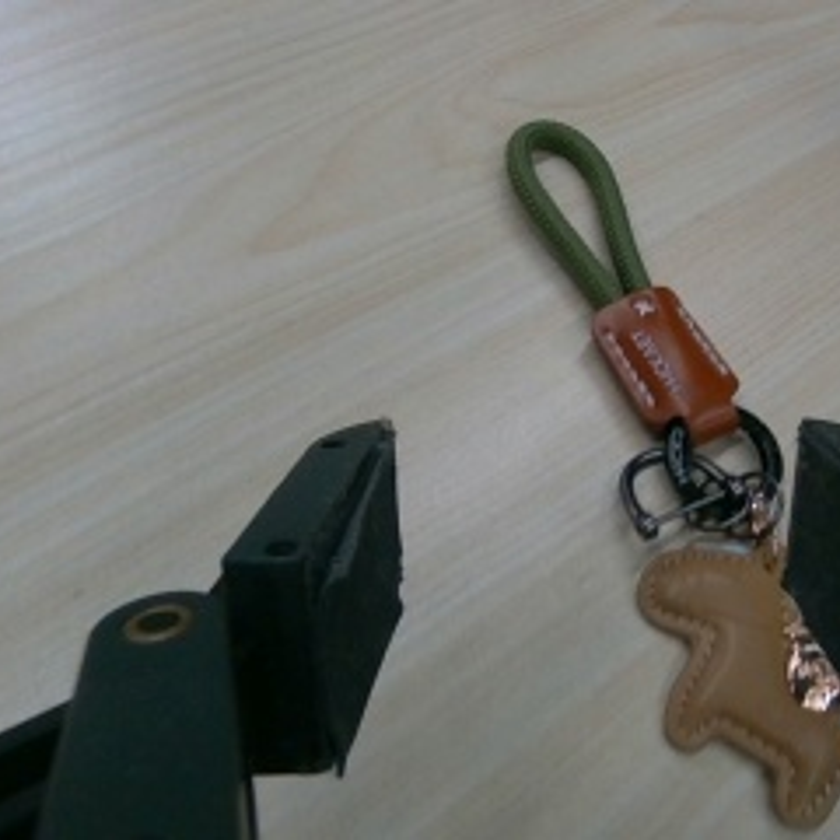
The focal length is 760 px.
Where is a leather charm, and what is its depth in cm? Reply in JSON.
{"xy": [750, 673], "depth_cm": 15.8}
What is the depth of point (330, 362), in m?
0.184
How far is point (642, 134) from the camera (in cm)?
23.4
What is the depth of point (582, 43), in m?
0.247
